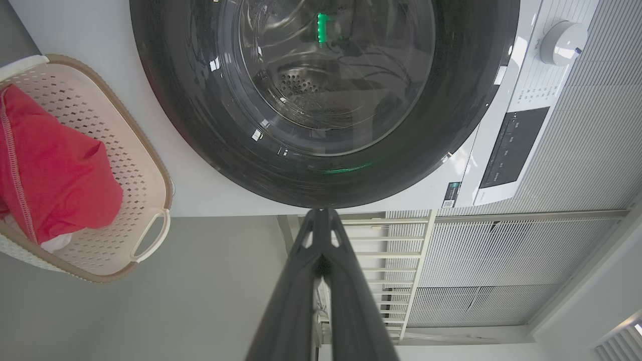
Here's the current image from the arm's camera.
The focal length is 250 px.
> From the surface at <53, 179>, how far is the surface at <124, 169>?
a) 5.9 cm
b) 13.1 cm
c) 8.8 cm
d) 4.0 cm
b
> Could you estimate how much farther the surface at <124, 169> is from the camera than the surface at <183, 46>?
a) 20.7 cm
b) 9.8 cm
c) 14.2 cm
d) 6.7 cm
b
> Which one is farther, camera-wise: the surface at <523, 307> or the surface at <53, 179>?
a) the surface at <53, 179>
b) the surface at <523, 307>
b
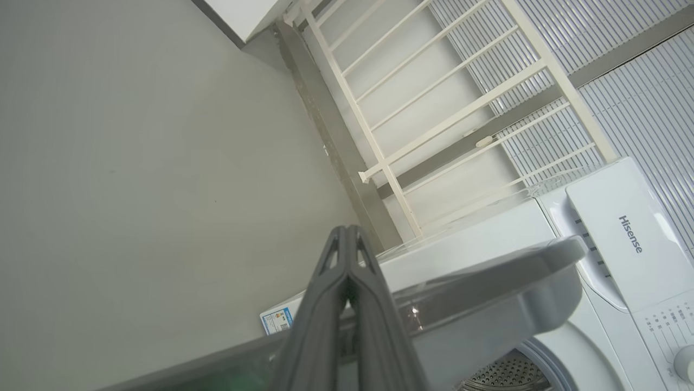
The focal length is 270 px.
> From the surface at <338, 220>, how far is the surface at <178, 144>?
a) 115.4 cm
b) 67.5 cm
b
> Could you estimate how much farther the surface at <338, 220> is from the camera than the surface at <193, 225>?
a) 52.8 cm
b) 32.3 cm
a
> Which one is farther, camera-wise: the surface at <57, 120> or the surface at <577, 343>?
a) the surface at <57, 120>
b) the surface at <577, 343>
a
